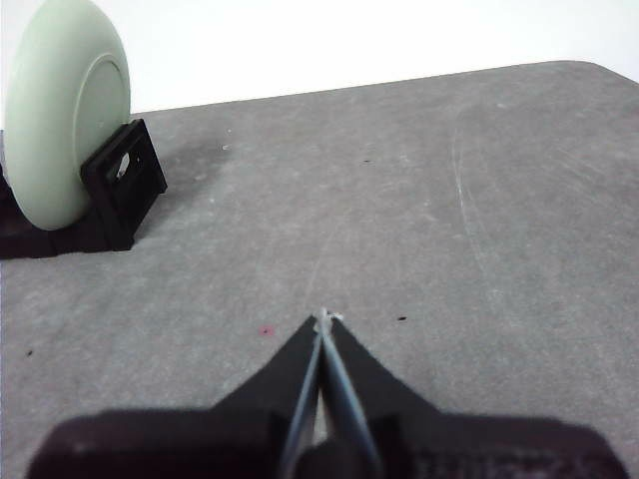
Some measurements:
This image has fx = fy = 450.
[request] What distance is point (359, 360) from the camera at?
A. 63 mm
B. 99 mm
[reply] B
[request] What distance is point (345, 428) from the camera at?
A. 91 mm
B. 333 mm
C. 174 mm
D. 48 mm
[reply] A
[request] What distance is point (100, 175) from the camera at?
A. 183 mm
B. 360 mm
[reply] B
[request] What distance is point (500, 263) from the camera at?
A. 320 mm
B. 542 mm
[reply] A
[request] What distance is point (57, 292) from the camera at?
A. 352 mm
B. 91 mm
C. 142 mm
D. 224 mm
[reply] A
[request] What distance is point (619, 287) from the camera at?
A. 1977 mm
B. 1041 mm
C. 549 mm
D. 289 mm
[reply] D
